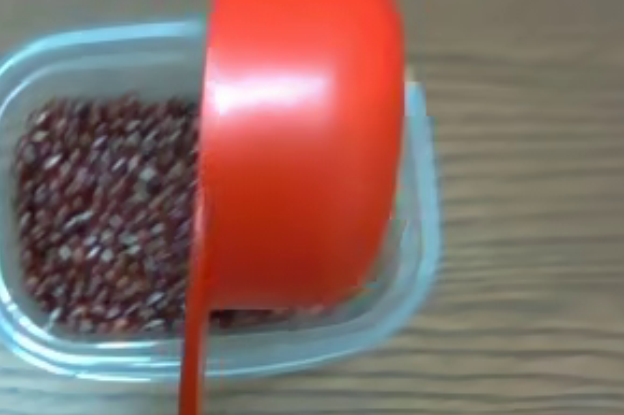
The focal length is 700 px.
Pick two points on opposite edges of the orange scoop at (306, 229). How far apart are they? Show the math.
True size ≈ 2.7 cm
Edge pixels: (194, 221), (381, 235)
Size in the image = √((381 − 194)² + (235 − 221)²) = 188 px
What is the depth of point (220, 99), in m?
0.09
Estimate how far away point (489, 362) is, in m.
0.31
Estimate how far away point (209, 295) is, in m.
0.10
